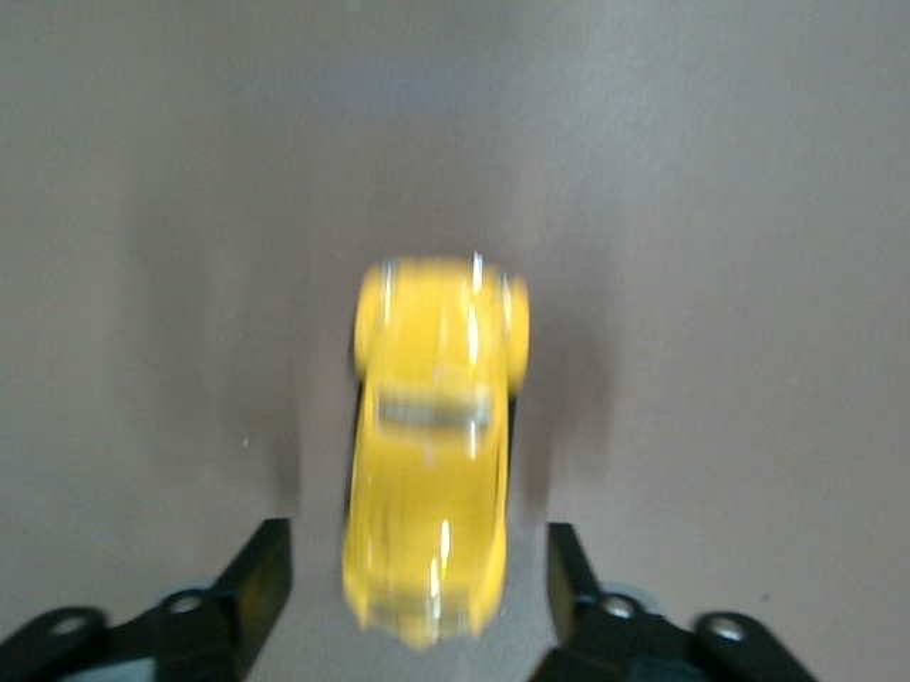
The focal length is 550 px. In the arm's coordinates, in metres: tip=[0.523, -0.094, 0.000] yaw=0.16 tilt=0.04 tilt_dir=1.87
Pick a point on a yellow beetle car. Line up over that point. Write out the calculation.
Yellow beetle car: pixel (441, 326)
Spot straight below the gripper: (422, 543)
Error right in the picture ≈ 0.008 m
Error up in the picture ≈ 0.066 m
Picture right, in the arm's axes = (cos(yaw), sin(yaw)) = (cos(0.16), sin(0.16)) = (0.987, 0.159)
Picture up, in the arm's axes = (-sin(yaw), cos(yaw)) = (-0.159, 0.987)
Move = error right · picture right + error up · picture up = 0.008 · (0.987, 0.159) + 0.066 · (-0.159, 0.987) = (-0.003, 0.066) m
New position = tip + move = (0.523, -0.094) + (-0.003, 0.066) = (0.520, -0.028) m
Distance to move = √((-0.003)² + 0.066²) = 0.066 m
Lined up to begin with (within 0.02 m)? 0.066 ≥ 0.02, so no
